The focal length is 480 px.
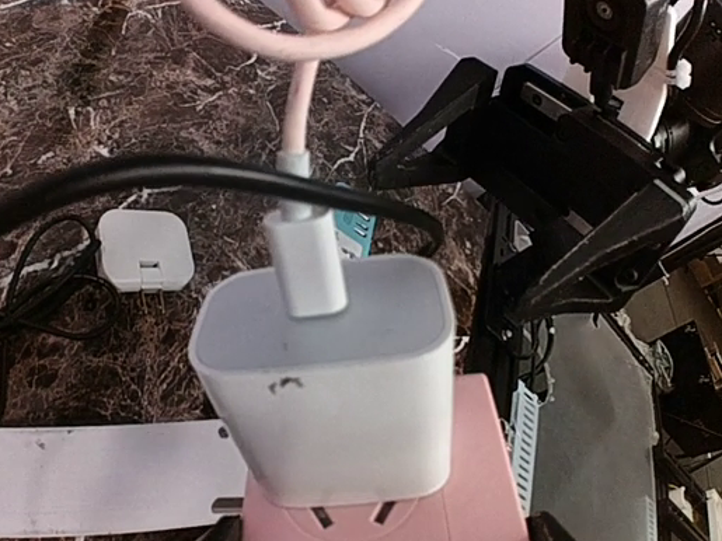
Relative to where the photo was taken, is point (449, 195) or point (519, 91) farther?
point (449, 195)

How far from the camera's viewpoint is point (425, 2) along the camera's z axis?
598 mm

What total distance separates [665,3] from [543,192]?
10.9cm

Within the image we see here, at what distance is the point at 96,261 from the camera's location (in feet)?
0.899

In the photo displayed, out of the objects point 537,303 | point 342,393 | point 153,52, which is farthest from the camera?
point 153,52

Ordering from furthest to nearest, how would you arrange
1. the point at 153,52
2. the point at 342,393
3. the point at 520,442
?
the point at 520,442 → the point at 153,52 → the point at 342,393

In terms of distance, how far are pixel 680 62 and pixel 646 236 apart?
0.101 meters

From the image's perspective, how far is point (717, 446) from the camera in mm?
2689

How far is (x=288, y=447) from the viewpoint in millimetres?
76

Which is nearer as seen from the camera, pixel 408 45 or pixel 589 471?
pixel 589 471

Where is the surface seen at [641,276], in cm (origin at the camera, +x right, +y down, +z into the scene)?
(11.9, 0.2, 18.1)

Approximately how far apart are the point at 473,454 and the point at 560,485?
48.6 cm

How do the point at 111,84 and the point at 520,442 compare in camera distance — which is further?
the point at 520,442

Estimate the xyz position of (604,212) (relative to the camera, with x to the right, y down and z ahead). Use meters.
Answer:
(0.107, -0.026, 0.192)

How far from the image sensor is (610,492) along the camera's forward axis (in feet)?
1.814

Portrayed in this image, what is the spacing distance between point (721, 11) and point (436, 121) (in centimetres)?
15.7

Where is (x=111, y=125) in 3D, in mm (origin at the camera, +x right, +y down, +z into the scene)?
(-199, -116, 338)

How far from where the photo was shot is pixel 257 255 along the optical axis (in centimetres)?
37.4

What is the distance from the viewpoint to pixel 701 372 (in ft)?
9.118

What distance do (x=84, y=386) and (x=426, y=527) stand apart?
23.3cm

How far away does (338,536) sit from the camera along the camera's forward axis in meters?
0.082

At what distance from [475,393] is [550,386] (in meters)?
0.522

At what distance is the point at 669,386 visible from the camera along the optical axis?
2925 mm
